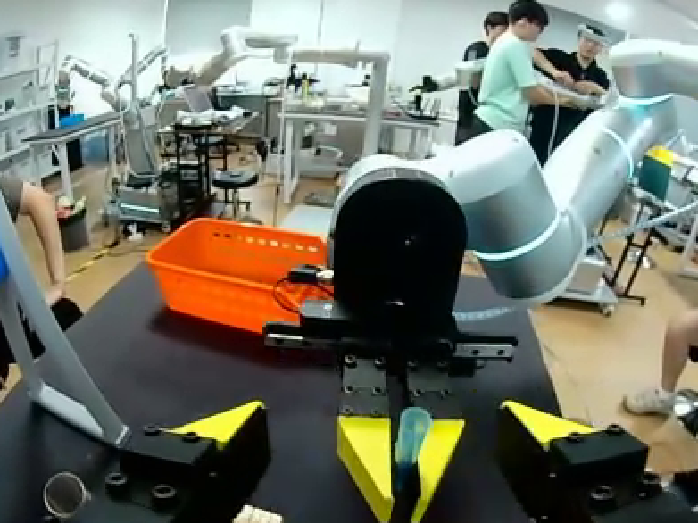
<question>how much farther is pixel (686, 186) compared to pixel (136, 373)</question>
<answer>around 2.42 metres</answer>
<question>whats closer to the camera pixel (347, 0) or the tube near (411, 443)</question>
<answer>the tube near (411, 443)</answer>
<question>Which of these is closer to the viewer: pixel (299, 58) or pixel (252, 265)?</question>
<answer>pixel (252, 265)</answer>
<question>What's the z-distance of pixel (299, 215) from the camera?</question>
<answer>around 2.64 metres</answer>
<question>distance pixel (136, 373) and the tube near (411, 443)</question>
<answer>around 0.41 metres</answer>
